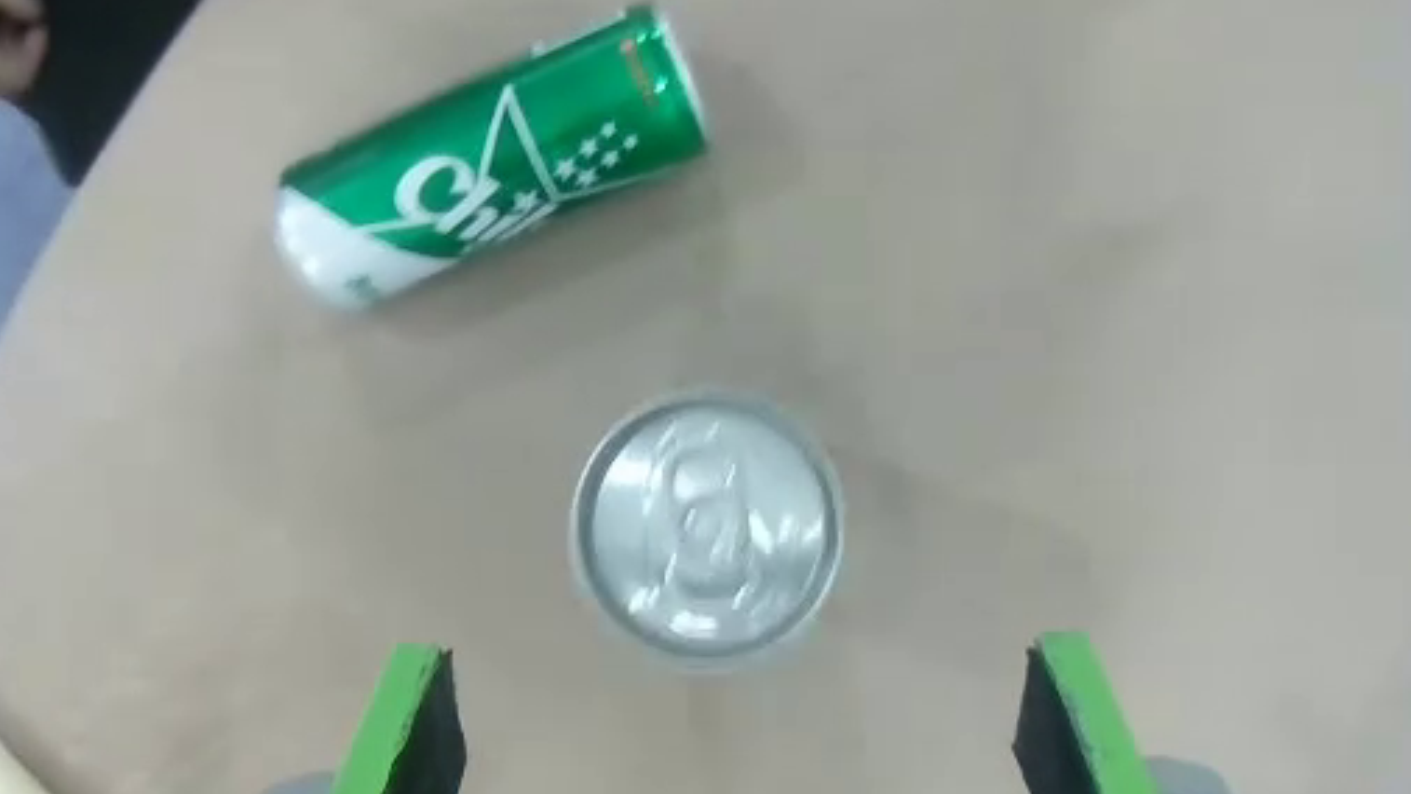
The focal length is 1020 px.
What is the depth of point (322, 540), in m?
0.33
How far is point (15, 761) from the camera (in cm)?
33.7
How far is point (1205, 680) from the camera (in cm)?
30.2
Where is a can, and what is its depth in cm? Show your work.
Pixel: (579, 121)
Opposite edges: (281, 254), (689, 70)
Size in pixels = √((689 − 281)² + (254 − 70)²) = 448 px
True size ≈ 13.5 cm
Depth = focal length × true size / size in pixels = 1020 × 13.5 / 448 = 30.7 cm
